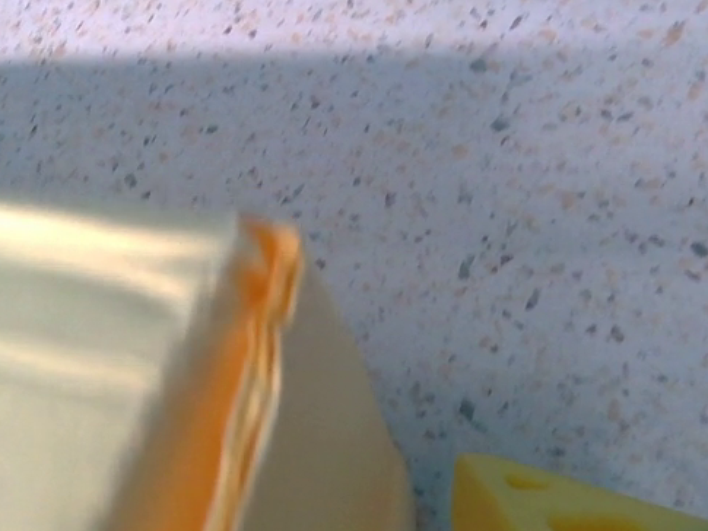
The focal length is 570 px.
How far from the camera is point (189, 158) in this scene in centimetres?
16.0

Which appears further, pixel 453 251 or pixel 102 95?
pixel 102 95

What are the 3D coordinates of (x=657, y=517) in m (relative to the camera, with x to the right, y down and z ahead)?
(0.037, 0.030, 0.071)

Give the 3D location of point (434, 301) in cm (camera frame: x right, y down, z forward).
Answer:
(1.8, 0.8, 13.3)

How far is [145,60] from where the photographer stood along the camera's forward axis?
0.566 ft

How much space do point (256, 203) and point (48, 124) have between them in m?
0.081

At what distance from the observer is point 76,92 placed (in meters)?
0.176

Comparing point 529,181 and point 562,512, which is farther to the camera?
point 529,181

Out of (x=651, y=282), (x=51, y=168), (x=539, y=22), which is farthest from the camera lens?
(x=51, y=168)

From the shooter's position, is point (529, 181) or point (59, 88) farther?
point (59, 88)

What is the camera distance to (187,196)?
0.513 ft

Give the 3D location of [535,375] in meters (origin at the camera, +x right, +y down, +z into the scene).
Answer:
(0.039, 0.024, 0.124)

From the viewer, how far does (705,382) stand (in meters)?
0.117

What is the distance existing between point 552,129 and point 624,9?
0.113 ft

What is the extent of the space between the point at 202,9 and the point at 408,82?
72 millimetres

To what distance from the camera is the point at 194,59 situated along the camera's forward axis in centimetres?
16.8

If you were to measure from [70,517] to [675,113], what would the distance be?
0.460ft

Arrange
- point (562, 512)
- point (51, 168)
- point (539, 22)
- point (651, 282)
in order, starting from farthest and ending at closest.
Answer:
point (51, 168) → point (539, 22) → point (651, 282) → point (562, 512)

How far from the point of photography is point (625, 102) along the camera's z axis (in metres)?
0.135

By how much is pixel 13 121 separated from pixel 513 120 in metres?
0.155

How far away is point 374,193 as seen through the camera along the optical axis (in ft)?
0.471

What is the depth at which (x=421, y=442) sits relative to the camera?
126 mm

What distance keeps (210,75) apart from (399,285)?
85 millimetres
